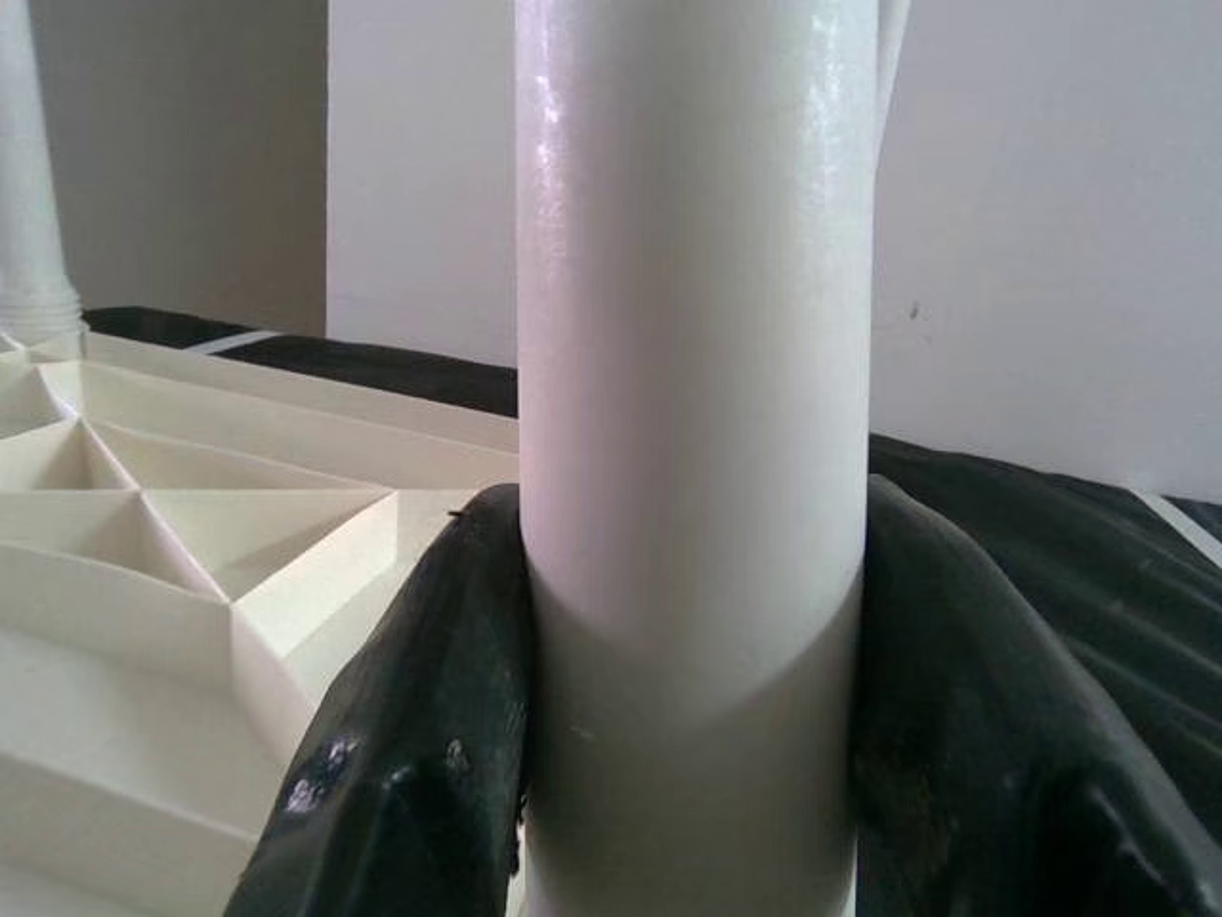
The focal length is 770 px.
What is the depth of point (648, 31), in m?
0.060
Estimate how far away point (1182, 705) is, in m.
0.297
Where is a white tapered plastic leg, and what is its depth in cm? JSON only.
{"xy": [697, 134], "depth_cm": 6.1}
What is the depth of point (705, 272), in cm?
6.2
